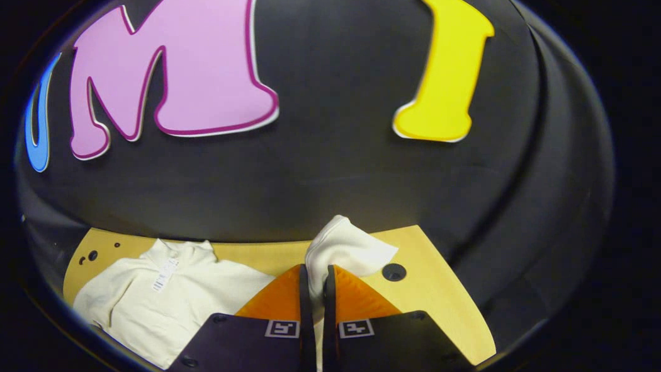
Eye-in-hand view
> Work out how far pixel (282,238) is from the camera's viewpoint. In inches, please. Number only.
24.7
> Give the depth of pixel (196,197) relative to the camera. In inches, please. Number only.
17.0
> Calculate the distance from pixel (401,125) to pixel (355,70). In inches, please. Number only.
6.8
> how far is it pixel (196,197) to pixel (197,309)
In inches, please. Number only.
14.2
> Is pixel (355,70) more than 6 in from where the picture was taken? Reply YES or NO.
YES
